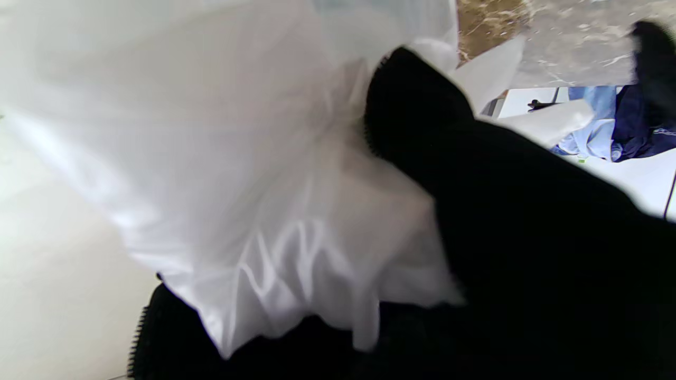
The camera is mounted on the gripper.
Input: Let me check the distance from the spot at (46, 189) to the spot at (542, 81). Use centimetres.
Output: I'd say 93.2 centimetres.
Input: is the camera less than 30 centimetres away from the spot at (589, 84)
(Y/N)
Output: N
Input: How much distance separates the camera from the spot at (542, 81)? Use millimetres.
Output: That's 650 millimetres.
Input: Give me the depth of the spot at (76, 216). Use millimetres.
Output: Roughly 398 millimetres from the viewpoint.
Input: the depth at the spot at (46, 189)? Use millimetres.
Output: I'd estimate 372 millimetres.
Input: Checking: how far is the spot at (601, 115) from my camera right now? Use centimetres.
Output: It's roughly 94.4 centimetres from the lens.
